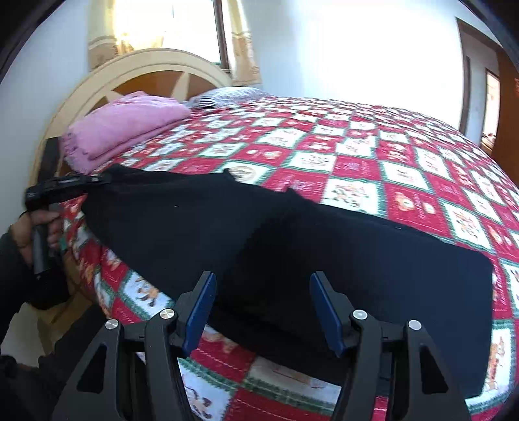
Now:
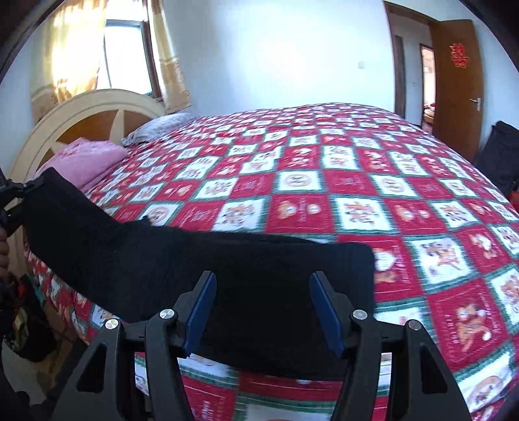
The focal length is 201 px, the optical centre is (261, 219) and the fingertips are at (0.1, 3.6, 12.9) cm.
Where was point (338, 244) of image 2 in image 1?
[467, 250]
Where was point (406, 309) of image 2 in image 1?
[503, 329]
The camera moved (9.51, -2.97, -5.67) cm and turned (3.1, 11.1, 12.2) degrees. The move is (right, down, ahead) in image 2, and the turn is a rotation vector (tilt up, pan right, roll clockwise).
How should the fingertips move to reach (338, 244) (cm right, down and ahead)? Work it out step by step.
Same point in image 1: (467, 250)
Lens distortion: too large to triangulate
Depth by eye ≈ 20.7 cm
Right of the camera ≈ 8.5 cm
Down from the camera ≈ 2.7 cm
Offset = (right, down, depth) − fingertips = (8.5, 2.7, 20.7) − (0.1, 3.6, 12.9) = (8.4, -0.9, 7.8) cm
Would the fingertips close on that exact spot? no
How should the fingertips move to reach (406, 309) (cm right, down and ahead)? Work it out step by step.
Same point in image 1: (503, 329)
Lens distortion: too large to triangulate
Depth by eye ≈ 14.8 cm
Right of the camera ≈ 14.8 cm
Down from the camera ≈ 9.2 cm
Offset = (right, down, depth) − fingertips = (14.8, 9.2, 14.8) − (0.1, 3.6, 12.9) = (14.7, 5.6, 1.9) cm
Would the fingertips close on that exact spot? no
